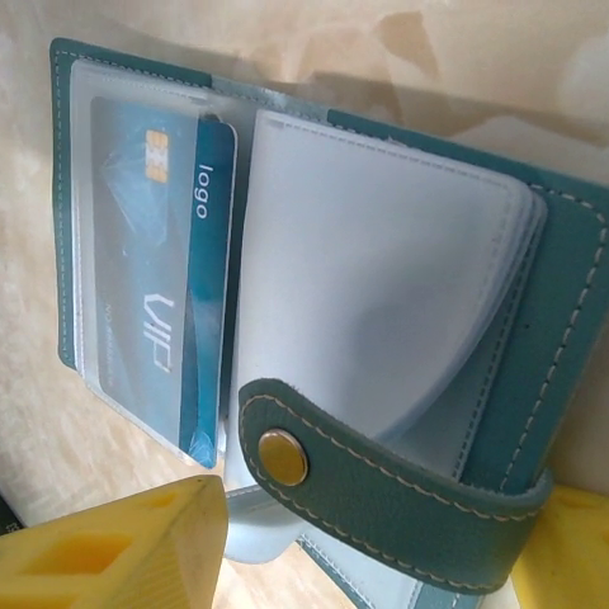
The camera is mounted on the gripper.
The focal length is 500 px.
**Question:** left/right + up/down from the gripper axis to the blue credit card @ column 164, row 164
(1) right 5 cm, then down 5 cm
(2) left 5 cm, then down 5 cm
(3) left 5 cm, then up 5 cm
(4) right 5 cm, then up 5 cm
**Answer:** (3) left 5 cm, then up 5 cm

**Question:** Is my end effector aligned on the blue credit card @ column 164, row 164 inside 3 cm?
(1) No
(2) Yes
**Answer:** (1) No

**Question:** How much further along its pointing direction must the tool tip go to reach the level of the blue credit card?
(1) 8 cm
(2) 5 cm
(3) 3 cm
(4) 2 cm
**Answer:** (2) 5 cm

